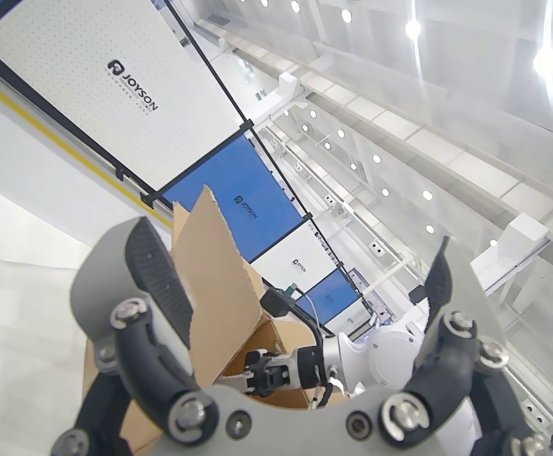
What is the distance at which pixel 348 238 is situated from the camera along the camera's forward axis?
26.117 ft

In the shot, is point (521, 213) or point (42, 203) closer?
point (42, 203)

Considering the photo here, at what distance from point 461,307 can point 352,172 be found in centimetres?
887.8

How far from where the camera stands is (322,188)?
8234 mm

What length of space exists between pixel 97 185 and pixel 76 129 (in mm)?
439

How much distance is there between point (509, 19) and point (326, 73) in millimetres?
4647

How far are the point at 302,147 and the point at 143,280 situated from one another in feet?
30.268

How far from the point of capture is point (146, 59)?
197.7 cm

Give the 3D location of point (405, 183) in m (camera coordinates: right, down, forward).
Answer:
(3.425, -1.184, 7.339)

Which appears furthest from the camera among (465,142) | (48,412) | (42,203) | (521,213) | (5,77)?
(465,142)

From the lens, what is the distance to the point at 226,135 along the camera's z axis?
8.371 ft

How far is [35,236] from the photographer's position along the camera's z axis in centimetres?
44.9

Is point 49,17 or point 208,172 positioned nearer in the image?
point 49,17

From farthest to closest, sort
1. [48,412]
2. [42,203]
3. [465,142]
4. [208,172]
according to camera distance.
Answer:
[465,142] → [208,172] → [42,203] → [48,412]

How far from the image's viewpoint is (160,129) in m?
2.297

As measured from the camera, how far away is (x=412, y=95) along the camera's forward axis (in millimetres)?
6266

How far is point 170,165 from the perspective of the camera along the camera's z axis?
251.1cm

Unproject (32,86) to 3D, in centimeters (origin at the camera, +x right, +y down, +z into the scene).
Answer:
(-154.9, -89.2, 181.1)

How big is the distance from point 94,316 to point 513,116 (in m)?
6.837

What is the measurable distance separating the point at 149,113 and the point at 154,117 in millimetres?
47

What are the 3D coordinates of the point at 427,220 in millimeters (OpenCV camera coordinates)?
(4164, -202, 7538)

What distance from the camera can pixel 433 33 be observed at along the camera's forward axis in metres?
5.028

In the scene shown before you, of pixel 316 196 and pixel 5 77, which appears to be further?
pixel 316 196
